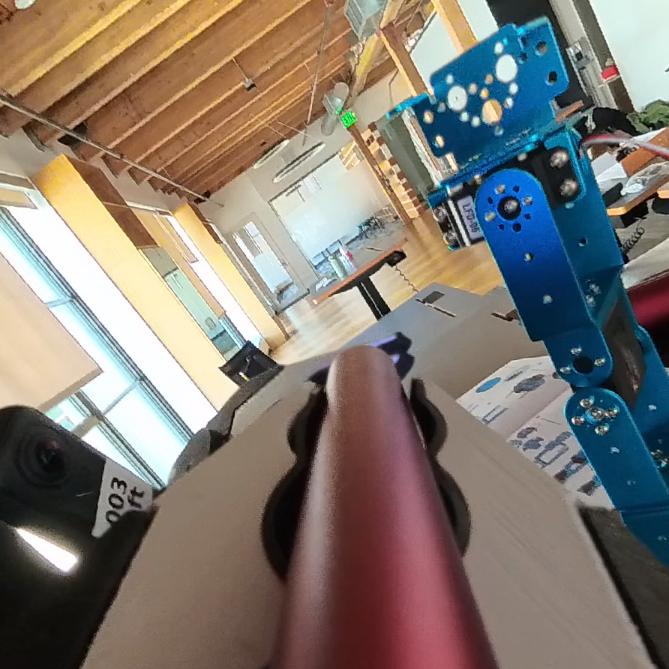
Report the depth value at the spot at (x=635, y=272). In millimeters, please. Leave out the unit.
744
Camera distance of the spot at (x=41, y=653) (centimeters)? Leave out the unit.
6.8
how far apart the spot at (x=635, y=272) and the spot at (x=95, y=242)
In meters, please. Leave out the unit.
4.815
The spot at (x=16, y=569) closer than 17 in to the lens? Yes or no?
Yes.
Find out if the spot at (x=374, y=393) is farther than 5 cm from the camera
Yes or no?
Yes.
